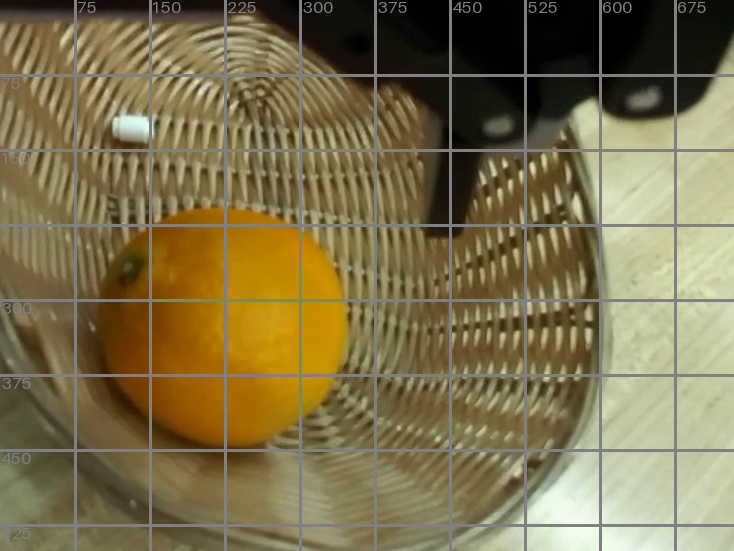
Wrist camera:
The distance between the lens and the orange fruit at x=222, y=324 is 6.8 inches.
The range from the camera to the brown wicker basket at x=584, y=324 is 8.1 inches.
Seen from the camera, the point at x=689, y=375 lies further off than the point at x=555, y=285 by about 2.4 inches.
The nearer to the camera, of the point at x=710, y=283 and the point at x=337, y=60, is the point at x=337, y=60.
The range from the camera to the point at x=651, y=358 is 10.8 inches.
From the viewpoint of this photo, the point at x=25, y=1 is 3.6 inches away.
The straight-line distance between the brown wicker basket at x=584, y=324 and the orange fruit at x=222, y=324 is 3.7 inches.
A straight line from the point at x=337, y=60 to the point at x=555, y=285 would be 5.4 inches long.
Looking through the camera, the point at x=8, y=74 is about 7.8 inches away.
